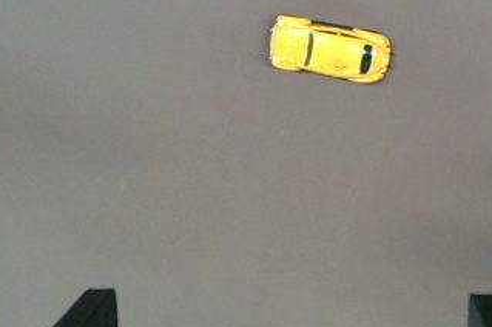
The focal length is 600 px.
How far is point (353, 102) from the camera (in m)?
0.548
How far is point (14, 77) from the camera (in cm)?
56.9
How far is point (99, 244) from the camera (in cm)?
59.7
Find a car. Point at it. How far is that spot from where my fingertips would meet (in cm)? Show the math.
Where the fingertips would meet: at (297, 306), depth ≈ 16.4 cm
Car: at (329, 51), depth ≈ 50.5 cm
Forward = object depth - fingertip depth = 50.5 - 16.4 = 34.1 cm
Right of the fingertips ≈ 0.4 cm
Down from the fingertips ≈ -9.1 cm
Straight-line distance = √(forward² + right² + down²) = √(34.1² + 0.4² + (-9.1)²) = 35.3 cm
